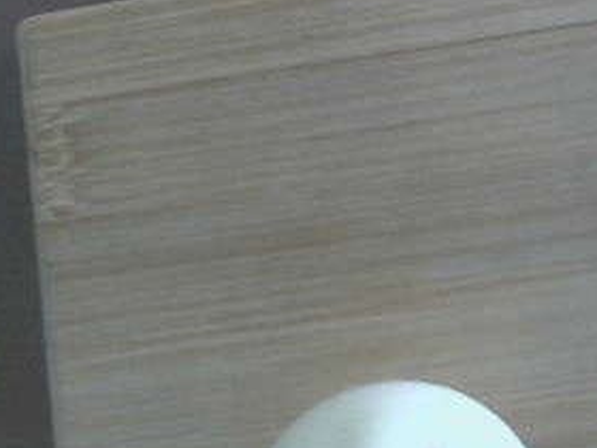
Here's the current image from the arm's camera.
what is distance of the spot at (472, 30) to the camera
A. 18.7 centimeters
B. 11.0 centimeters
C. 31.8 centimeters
A.
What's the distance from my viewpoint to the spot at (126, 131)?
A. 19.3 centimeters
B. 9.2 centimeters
A.
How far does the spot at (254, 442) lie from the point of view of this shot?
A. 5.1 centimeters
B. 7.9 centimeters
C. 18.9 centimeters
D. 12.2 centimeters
C.
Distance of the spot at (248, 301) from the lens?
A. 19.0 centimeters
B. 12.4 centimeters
A.
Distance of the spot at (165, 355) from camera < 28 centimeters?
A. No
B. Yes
B.
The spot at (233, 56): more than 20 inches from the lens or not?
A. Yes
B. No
B.
